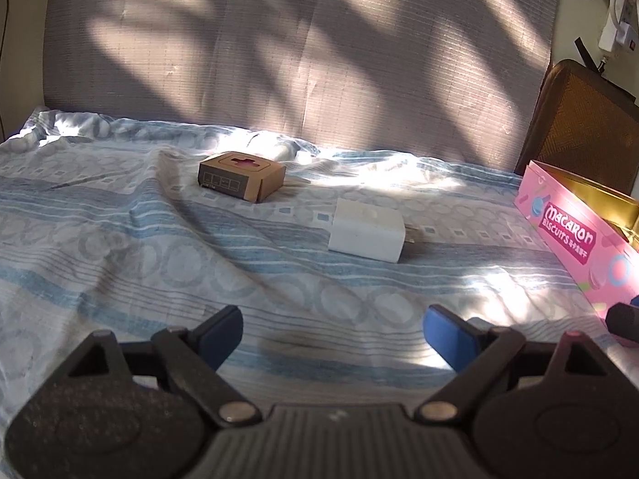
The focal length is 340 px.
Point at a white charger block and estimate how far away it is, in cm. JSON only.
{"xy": [369, 231], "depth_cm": 24.4}
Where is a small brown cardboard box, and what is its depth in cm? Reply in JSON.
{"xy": [249, 178], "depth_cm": 28.7}
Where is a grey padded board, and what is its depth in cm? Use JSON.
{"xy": [399, 33], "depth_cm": 38.9}
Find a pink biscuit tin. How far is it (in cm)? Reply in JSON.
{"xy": [594, 227], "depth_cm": 26.8}
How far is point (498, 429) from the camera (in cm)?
4.9
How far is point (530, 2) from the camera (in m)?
0.362
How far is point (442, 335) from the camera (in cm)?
12.9
